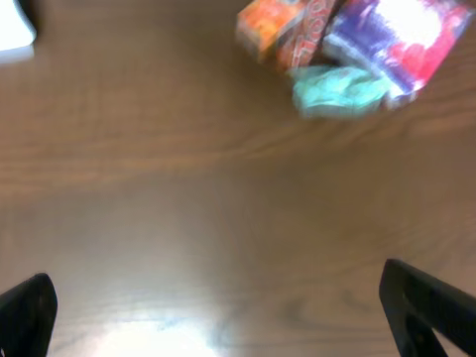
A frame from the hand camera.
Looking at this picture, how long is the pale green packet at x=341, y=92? 11.2cm.
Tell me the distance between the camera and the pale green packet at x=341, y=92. 39.3cm.
